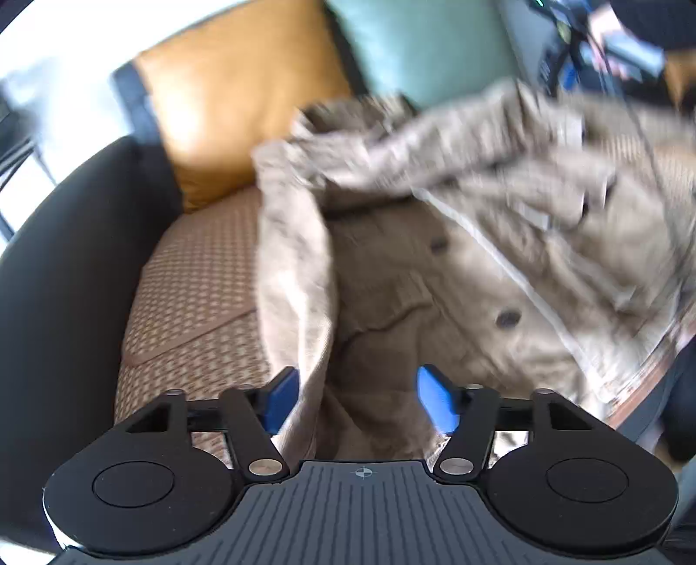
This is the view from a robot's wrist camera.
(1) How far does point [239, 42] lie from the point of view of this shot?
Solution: 0.420 m
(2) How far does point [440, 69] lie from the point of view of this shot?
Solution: 0.501 m
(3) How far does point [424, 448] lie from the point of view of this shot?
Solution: 0.162 m
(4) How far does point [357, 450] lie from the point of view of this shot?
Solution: 0.166 m
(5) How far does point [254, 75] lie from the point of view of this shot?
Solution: 0.452 m
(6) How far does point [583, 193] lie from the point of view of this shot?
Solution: 0.274 m
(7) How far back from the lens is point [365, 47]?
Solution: 0.482 m
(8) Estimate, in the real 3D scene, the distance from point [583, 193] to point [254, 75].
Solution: 0.535 m
